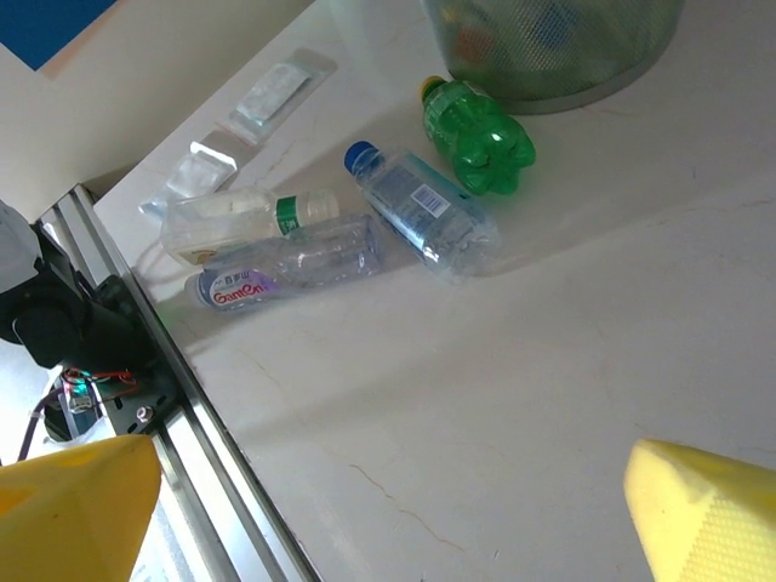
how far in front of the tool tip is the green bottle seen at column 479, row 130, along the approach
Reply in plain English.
Along the tool axis, the green bottle seen at column 479, row 130 sits beyond the tool tip by 30.5 cm.
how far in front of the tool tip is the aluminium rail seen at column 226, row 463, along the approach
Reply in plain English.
Along the tool axis, the aluminium rail seen at column 226, row 463 sits beyond the tool tip by 20.9 cm.
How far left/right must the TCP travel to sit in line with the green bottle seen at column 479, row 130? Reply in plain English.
With respect to the gripper tips, the lateral displacement of the green bottle seen at column 479, row 130 is 6.6 cm to the right.
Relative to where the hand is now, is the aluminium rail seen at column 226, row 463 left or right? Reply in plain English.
Relative to my fingers, the aluminium rail seen at column 226, row 463 is on my left.
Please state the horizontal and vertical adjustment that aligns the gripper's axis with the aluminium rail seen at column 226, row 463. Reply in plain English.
To line the gripper up with the aluminium rail seen at column 226, row 463 in its own frame, it should move 13.2 cm to the left and 22.5 cm down.
